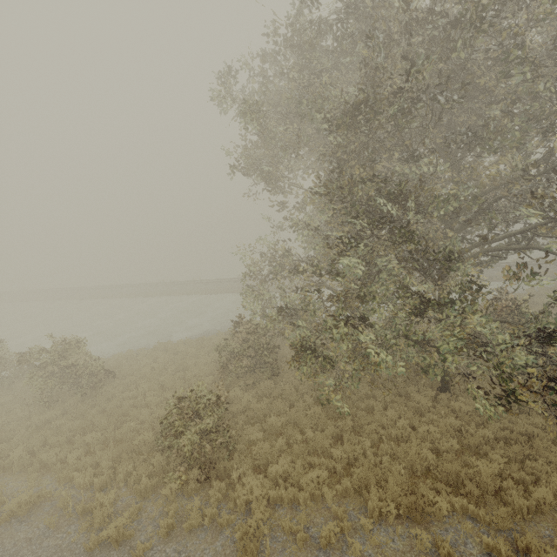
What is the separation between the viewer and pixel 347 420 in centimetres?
988

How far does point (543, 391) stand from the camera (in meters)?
6.42

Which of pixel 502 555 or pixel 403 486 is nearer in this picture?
pixel 502 555

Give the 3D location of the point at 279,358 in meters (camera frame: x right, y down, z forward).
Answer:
(0.07, 4.53, 15.84)

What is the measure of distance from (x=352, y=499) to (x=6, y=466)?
1188 centimetres

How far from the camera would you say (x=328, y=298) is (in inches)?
386

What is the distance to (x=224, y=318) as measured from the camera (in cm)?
2462

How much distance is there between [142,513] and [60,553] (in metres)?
1.87

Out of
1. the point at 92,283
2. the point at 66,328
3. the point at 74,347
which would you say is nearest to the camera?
the point at 74,347

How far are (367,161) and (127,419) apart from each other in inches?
534

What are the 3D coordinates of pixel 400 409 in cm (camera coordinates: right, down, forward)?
(465, 498, 1059)

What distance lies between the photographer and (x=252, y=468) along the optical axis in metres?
8.94

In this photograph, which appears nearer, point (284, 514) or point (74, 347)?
point (284, 514)

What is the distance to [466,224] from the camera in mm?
9641

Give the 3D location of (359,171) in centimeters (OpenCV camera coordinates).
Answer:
(229, -302, 783)

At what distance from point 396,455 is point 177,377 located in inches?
419

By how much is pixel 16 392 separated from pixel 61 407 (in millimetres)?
4290

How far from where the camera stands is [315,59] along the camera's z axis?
28.5 feet

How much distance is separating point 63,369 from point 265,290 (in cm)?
1025

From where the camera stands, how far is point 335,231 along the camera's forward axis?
11.5 m

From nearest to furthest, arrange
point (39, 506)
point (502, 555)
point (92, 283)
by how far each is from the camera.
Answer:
point (502, 555) < point (39, 506) < point (92, 283)

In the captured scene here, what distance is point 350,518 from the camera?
7.14 m

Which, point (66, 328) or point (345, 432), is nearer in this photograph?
point (345, 432)
